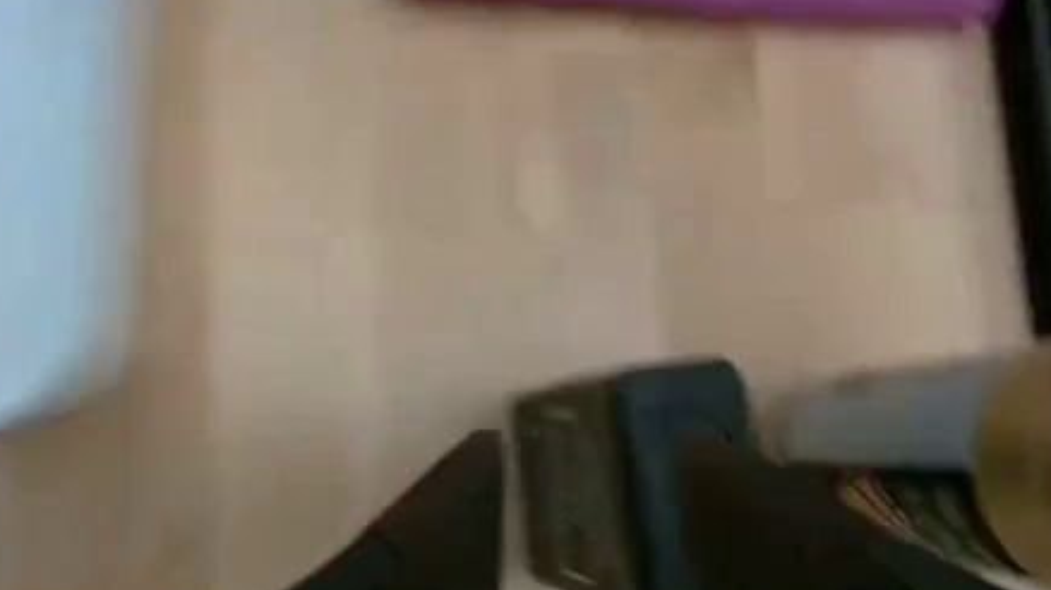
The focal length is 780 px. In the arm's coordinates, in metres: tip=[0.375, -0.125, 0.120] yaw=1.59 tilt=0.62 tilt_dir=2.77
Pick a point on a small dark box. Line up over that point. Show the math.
Small dark box: pixel (610, 495)
Spot straight below the gripper: (426, 478)
Offset right in the picture ≈ 0.028 m
Offset up in the picture ≈ -0.005 m
Picture right, in the arm's axes = (cos(yaw), sin(yaw)) = (cos(1.59), sin(1.59)) = (-0.019, 1.000)
Picture up, in the arm's axes = (-sin(yaw), cos(yaw)) = (-1.000, -0.019)
Move = offset right · picture right + offset up · picture up = 0.028 · (-0.019, 1.000) + (-0.005) · (-1.000, -0.019) = (0.004, 0.028) m
Target = tip + move = (0.375, -0.125) + (0.004, 0.028) = (0.379, -0.097) m
Distance to move = √(0.004² + 0.028²) = 0.028 m
Lined up before moving (within 0.02 m)? 0.028 ≥ 0.02, so no
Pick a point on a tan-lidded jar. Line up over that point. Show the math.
Tan-lidded jar: pixel (1030, 468)
Spot straight below the gripper: (426, 478)
Offset right in the picture ≈ 0.110 m
Offset up in the picture ≈ 0.001 m
Picture right, in the arm's axes = (cos(yaw), sin(yaw)) = (cos(1.59), sin(1.59)) = (-0.019, 1.000)
Picture up, in the arm's axes = (-sin(yaw), cos(yaw)) = (-1.000, -0.019)
Move = offset right · picture right + offset up · picture up = 0.110 · (-0.019, 1.000) + 0.001 · (-1.000, -0.019) = (-0.003, 0.110) m
Target = tip + move = (0.375, -0.125) + (-0.003, 0.110) = (0.372, -0.015) m
Distance to move = √((-0.003)² + 0.110²) = 0.110 m
Lined up before moving (within 0.02 m)? 0.110 ≥ 0.02, so no
